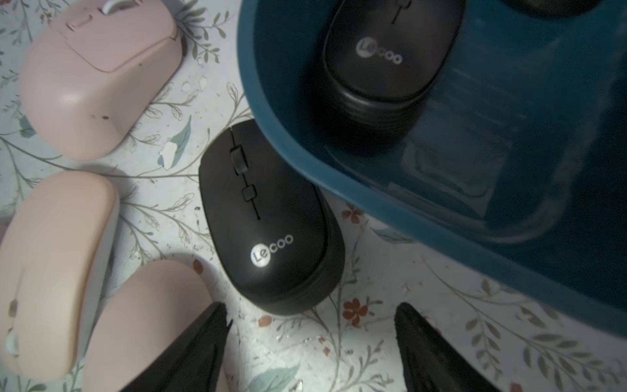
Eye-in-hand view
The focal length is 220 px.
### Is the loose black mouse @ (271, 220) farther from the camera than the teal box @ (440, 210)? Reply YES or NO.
NO.

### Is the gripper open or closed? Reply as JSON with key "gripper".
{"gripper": "open"}

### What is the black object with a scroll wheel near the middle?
It is a black computer mouse.

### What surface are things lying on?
They are on a pale surface with a leafy floral pattern.

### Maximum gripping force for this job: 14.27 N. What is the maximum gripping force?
The maximum gripping force is 14.27 N.

